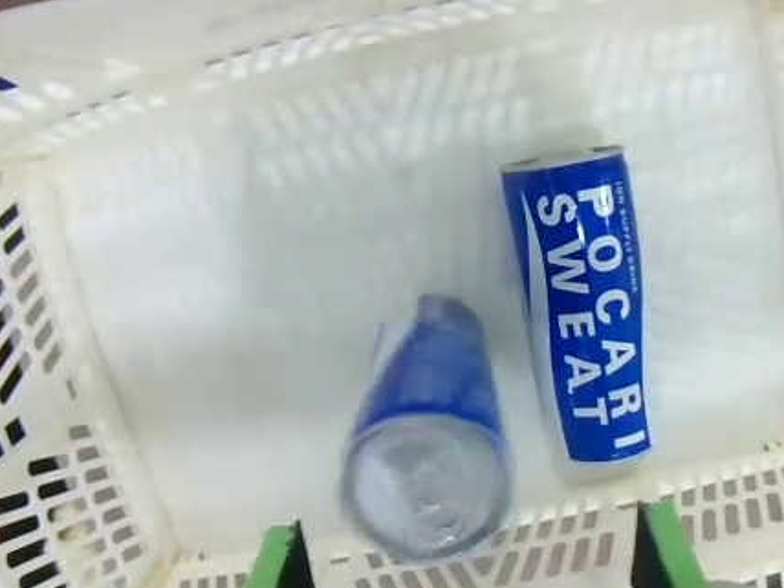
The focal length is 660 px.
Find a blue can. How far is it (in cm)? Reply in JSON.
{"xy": [572, 215], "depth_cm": 25.0}
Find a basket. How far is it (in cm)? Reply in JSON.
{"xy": [149, 196], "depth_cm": 29.1}
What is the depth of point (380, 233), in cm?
29.7
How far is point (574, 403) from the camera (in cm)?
27.6
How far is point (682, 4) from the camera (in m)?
0.26
